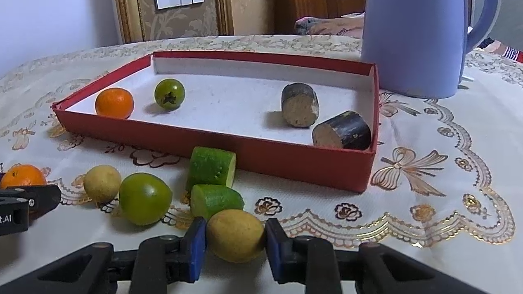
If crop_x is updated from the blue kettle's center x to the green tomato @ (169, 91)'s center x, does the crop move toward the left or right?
left
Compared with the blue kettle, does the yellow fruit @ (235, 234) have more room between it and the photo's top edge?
yes
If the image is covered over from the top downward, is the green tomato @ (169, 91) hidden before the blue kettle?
no
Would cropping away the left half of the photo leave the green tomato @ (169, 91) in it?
no
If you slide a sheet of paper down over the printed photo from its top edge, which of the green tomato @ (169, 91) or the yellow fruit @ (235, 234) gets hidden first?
the green tomato
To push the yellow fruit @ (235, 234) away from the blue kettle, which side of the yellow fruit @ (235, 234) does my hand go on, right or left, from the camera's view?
right
